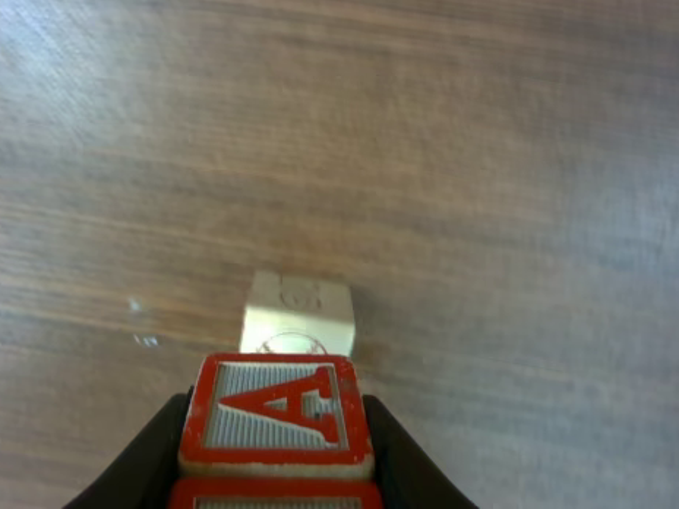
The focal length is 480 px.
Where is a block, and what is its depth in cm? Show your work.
Pixel: (277, 421)
Edges: (189, 413), (364, 417)
Size in the image = √((364 − 189)² + (417 − 413)²) = 175 px
Real size ≈ 2.9 cm
Depth = focal length × real size / size in the image = 480 × 2.9 / 175 = 8.0 cm
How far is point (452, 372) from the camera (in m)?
0.164
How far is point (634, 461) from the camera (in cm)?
17.1
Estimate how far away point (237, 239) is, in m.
0.154
